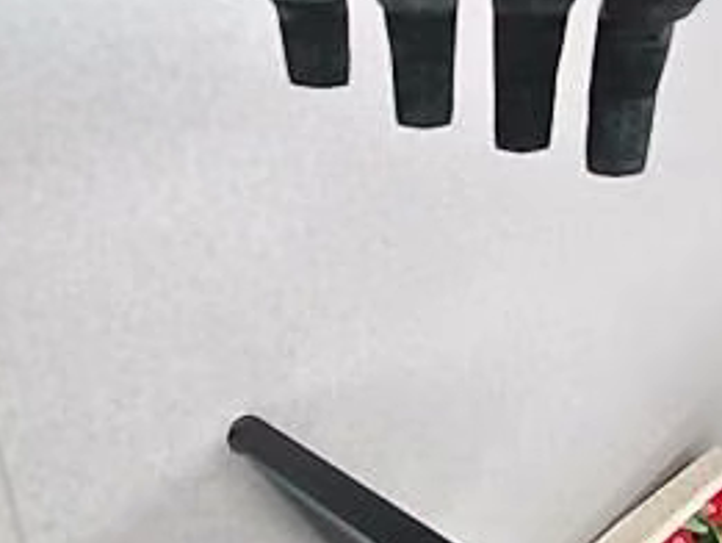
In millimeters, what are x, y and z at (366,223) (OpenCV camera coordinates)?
(8, -46, 758)

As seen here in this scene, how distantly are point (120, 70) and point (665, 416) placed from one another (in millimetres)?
916

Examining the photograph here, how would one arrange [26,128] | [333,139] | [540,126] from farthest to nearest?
[333,139], [26,128], [540,126]

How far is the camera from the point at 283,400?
2.448ft

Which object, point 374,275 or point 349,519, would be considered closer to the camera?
point 349,519

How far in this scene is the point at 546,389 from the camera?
0.987 metres

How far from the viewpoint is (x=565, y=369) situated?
999 millimetres

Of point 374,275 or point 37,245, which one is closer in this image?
point 37,245

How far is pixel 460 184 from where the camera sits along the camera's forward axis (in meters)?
0.820

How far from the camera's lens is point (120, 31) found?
57.8cm

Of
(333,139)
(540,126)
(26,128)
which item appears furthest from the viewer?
(333,139)

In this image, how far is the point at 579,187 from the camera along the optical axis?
94.3 cm

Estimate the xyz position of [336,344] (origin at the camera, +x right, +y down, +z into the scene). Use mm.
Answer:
(-19, 64, 770)

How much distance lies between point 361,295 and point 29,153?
0.314 metres

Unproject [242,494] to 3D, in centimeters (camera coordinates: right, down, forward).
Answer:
(-9.6, 18.5, 74.2)

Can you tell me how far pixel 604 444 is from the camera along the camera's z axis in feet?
3.585

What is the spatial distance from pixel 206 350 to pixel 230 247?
0.273 ft

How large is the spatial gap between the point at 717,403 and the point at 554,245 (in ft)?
1.781

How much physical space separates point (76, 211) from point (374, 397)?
341 mm

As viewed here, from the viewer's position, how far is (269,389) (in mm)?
735

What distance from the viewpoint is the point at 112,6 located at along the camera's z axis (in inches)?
22.50

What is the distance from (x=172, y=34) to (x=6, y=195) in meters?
0.154
